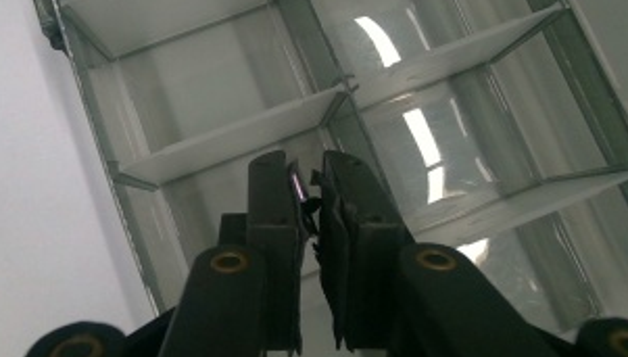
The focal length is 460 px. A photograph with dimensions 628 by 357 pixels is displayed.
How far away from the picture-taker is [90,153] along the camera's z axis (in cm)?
15.2

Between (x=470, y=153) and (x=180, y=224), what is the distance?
103 millimetres

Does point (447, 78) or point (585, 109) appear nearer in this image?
point (585, 109)

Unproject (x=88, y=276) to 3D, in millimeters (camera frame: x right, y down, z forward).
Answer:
(-76, 33, 148)

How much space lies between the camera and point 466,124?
16.5 cm

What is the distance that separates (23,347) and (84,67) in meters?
0.10

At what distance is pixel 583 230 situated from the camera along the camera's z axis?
0.17m

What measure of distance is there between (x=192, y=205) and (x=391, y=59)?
87 millimetres

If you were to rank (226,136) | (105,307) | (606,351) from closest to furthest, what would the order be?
(606,351), (226,136), (105,307)

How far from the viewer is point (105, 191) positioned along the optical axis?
0.15 metres

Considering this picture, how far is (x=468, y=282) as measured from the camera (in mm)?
65

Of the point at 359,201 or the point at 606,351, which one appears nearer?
the point at 606,351

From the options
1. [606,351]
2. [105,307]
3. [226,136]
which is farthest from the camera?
[105,307]

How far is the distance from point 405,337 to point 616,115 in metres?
0.10

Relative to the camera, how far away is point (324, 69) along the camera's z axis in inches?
5.35

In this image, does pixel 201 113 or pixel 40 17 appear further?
pixel 201 113

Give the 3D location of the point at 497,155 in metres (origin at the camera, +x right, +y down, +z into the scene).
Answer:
(0.063, -0.008, 0.165)

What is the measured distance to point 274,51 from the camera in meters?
0.16

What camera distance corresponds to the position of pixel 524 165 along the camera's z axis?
0.17m

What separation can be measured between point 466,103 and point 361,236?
0.11 m

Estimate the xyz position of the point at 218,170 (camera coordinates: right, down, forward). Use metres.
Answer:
(-0.033, -0.003, 0.154)

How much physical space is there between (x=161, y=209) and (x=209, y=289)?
0.10 m

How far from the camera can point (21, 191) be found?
14.8cm
